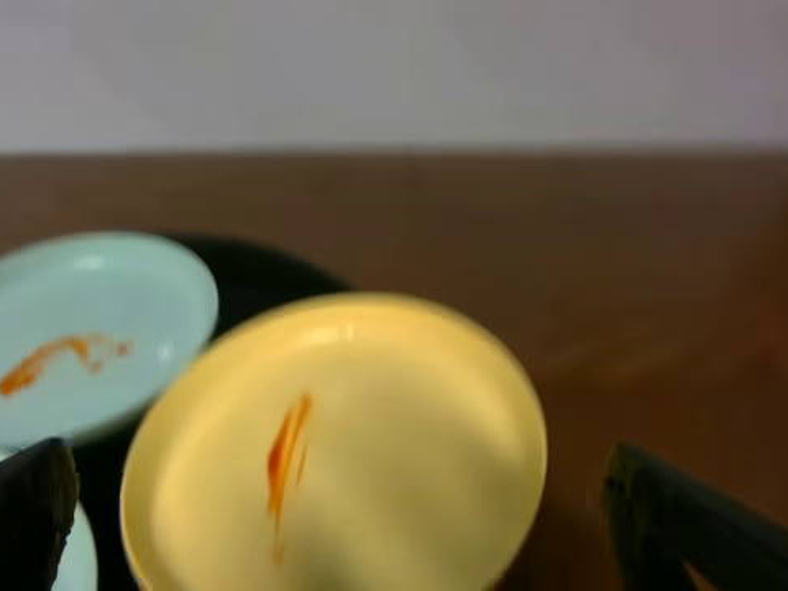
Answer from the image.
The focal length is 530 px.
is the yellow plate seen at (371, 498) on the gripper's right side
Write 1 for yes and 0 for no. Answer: 1
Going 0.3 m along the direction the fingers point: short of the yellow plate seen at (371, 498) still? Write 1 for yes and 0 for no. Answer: 0
